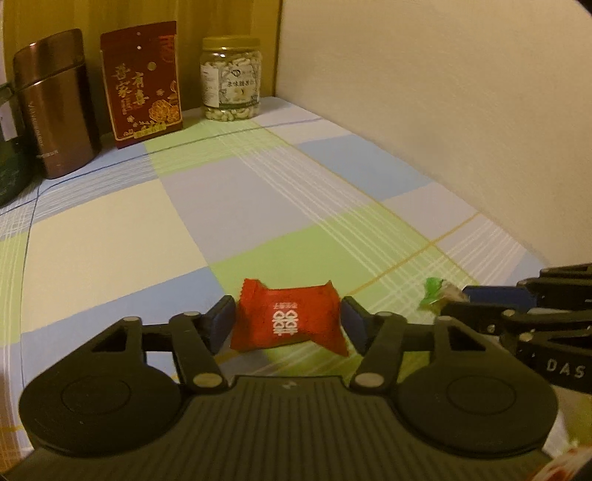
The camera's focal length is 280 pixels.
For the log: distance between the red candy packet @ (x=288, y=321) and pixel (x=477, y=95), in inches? 12.2
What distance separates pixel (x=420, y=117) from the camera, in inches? 12.1
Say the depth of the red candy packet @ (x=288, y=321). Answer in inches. 5.4
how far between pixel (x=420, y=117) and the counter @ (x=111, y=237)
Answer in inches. 14.7
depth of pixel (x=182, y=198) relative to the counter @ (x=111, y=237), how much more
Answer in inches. 1.8
